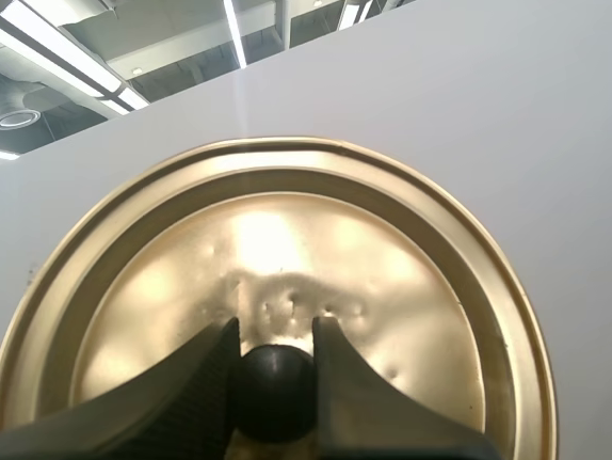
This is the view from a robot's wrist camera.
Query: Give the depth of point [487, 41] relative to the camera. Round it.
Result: 39cm.
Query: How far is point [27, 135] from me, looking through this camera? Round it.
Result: 161cm.
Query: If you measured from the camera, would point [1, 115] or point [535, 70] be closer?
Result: Point [535, 70].
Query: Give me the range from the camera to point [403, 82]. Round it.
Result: 37cm.
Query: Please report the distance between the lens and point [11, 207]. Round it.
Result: 32cm.
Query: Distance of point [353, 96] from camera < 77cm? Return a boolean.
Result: True
